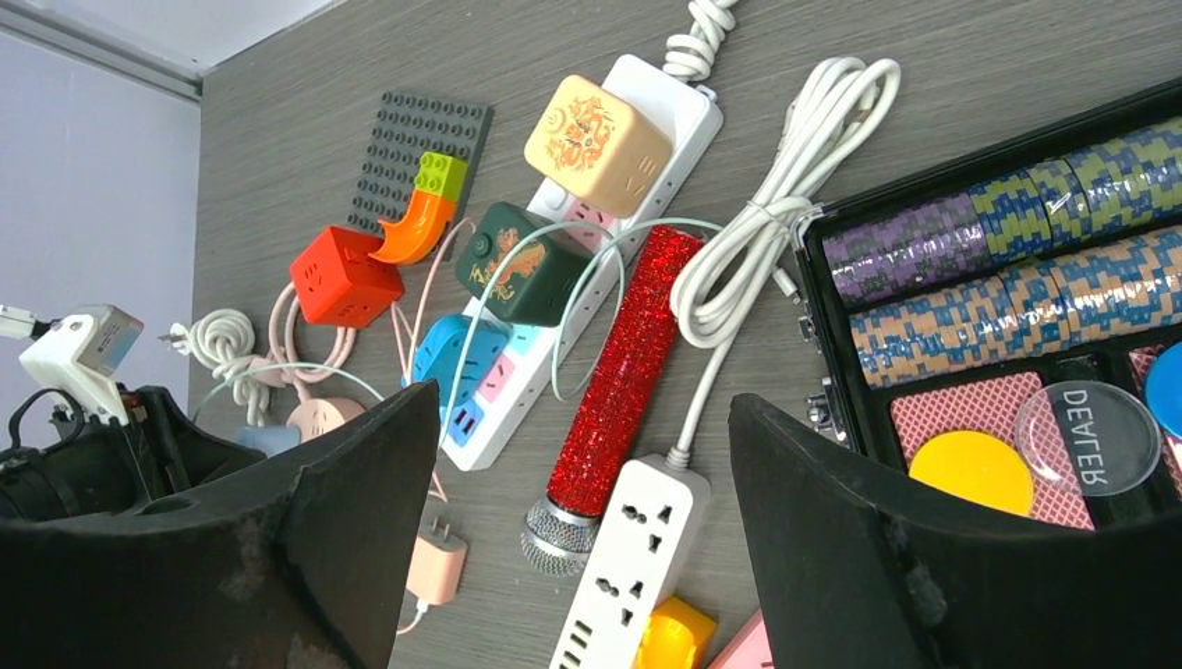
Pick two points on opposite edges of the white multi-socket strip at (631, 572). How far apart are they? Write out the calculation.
Real size ≈ 5.3 cm
Edges: (590, 556), (672, 588)
Size in pixels = sqrt((672 - 590)^2 + (588 - 556)^2) = 88 px
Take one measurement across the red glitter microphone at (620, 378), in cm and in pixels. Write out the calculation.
Real size ≈ 22.3 cm
Edges: (542, 572), (679, 233)
Size in pixels = sqrt((679 - 542)^2 + (572 - 233)^2) = 366 px
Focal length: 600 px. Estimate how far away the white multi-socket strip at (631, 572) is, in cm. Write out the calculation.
Depth = focal length * real size / size in pixels = 600 * 5.3 / 88 = 36.1 cm
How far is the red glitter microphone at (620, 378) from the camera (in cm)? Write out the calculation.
Depth = focal length * real size / size in pixels = 600 * 22.3 / 366 = 36.6 cm
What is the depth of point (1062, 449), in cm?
26.6
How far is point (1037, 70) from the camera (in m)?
0.30
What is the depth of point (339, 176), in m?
0.58
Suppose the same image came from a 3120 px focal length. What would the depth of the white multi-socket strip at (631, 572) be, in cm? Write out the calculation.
Depth = focal length * real size / size in pixels = 3120 * 5.3 / 88 = 187.9 cm
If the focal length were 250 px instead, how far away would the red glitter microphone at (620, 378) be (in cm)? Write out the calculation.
Depth = focal length * real size / size in pixels = 250 * 22.3 / 366 = 15.2 cm
